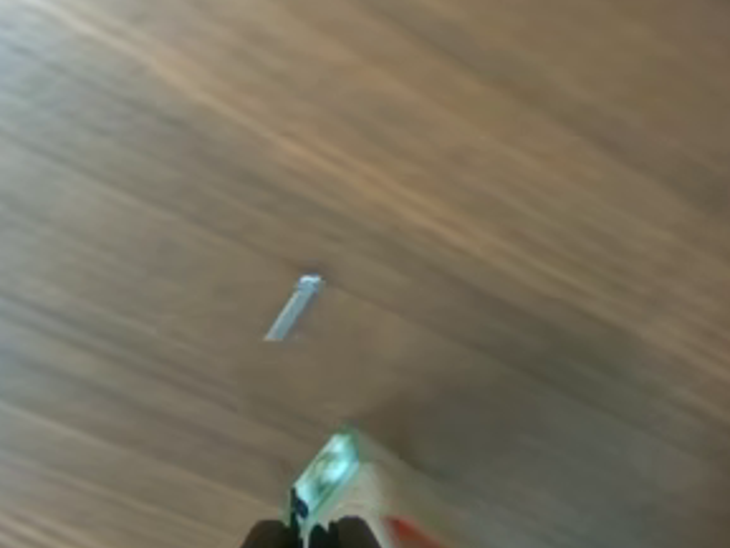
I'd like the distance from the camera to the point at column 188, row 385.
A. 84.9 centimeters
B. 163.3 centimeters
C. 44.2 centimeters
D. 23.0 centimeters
D
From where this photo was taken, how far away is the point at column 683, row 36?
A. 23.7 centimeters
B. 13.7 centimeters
A
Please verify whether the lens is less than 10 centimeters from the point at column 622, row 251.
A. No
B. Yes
A
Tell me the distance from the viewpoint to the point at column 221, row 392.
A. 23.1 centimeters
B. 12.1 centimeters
A
